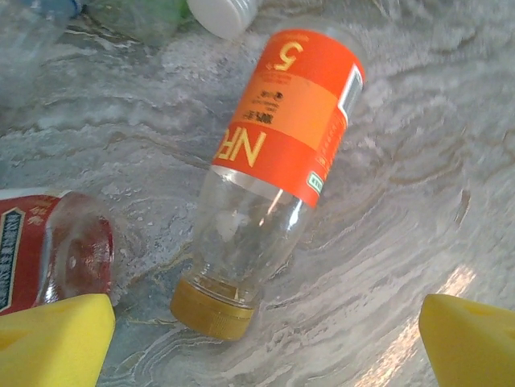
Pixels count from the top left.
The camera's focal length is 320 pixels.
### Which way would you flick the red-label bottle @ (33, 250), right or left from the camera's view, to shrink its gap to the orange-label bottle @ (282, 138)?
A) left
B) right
B) right

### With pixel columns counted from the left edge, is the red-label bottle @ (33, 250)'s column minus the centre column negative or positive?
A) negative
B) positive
A) negative

